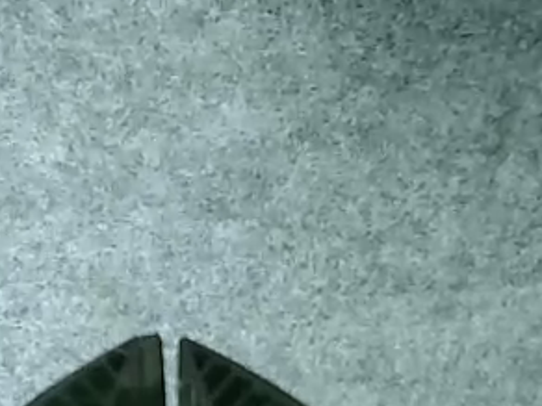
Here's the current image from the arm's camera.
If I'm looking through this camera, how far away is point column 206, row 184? Roughly 21.3 cm.
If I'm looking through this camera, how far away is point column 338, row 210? Roughly 21.4 cm.
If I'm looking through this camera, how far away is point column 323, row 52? Roughly 20.5 cm.
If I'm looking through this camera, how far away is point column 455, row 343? Roughly 22.2 cm.
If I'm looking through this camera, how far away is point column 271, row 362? Roughly 22.5 cm.
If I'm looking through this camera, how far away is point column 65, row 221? Roughly 21.5 cm.
